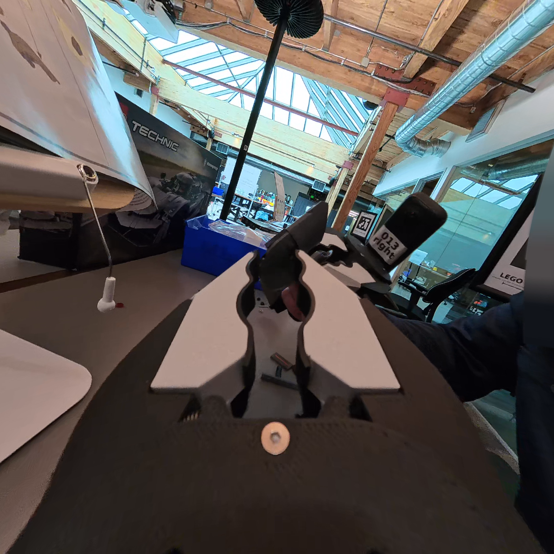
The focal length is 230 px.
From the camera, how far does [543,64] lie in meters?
2.476

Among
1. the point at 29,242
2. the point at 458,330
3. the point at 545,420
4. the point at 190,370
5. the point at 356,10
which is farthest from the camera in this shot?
the point at 356,10

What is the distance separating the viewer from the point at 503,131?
2.775m

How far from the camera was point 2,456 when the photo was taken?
0.144 metres

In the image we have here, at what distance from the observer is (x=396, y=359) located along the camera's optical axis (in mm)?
70

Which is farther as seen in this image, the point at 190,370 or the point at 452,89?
the point at 452,89

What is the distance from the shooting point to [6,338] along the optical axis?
0.703ft

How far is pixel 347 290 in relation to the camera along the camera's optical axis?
0.098 m

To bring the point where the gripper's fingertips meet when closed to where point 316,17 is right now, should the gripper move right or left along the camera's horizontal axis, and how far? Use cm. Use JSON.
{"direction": "right", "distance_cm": 20.9}

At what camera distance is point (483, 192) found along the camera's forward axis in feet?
10.314

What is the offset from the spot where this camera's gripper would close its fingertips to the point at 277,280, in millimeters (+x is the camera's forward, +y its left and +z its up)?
(7, 0, -18)

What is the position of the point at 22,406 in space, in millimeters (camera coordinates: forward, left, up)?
(171, 187, -95)

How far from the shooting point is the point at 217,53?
4908mm

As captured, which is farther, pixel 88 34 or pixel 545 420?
pixel 545 420

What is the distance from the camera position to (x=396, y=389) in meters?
0.062

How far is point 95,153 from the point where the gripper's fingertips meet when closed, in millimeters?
155

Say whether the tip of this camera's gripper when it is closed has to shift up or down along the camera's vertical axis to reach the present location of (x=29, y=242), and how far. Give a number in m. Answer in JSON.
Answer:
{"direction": "up", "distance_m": 0.033}

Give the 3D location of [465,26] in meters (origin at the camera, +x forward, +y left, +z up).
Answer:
(2.581, -2.097, 2.780)

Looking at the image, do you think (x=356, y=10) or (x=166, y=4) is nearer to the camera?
(x=356, y=10)

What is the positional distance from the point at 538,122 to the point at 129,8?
16.952 feet

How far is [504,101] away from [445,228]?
1.642m

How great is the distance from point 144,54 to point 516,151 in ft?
22.772

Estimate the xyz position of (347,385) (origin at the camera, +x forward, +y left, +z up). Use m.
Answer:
(0.063, -0.019, -0.029)

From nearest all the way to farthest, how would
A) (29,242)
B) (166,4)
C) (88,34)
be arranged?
(88,34) → (29,242) → (166,4)

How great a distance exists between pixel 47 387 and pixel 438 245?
4.319 metres

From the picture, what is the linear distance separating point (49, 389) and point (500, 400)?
3402 mm

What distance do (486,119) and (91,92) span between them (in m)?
4.649
